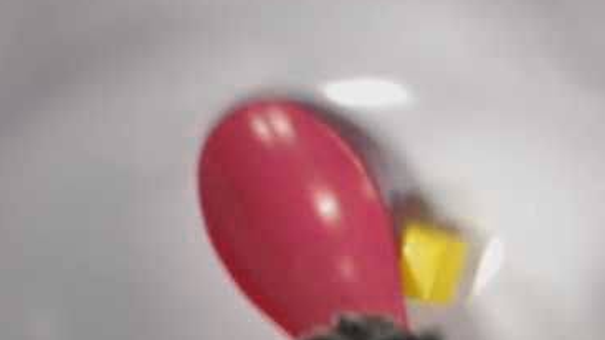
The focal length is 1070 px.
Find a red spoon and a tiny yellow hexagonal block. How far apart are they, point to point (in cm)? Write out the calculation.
Red spoon: at (300, 228), depth ~ 24.5 cm
Tiny yellow hexagonal block: at (432, 253), depth ~ 23.8 cm
Offset across the image ~ 3.0 cm
Depth offset = 24.5 - 23.8 = 0.7 cm
Distance = sqrt(offset across the image**2 + depth offset**2) = sqrt(3.0**2 + 0.7**2) = 3.1 cm
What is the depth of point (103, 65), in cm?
22.4
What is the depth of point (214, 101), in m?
0.242
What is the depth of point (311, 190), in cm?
24.3
